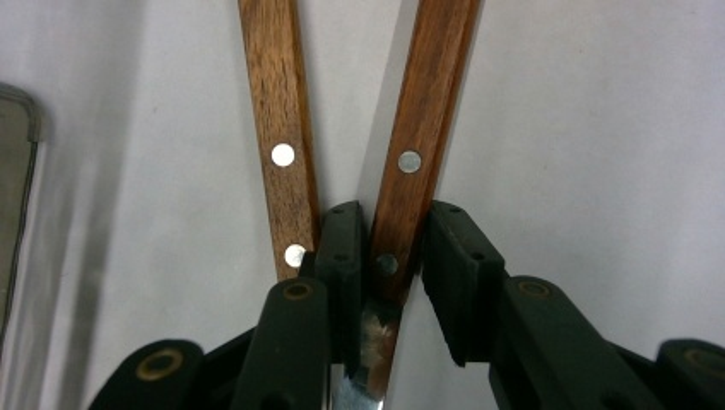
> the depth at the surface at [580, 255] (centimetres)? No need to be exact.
Approximately 11 cm
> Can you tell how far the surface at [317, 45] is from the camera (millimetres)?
Approximately 108 mm
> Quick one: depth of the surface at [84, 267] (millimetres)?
Approximately 112 mm
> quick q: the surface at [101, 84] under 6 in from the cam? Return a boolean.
True
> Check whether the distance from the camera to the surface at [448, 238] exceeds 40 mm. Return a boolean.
True
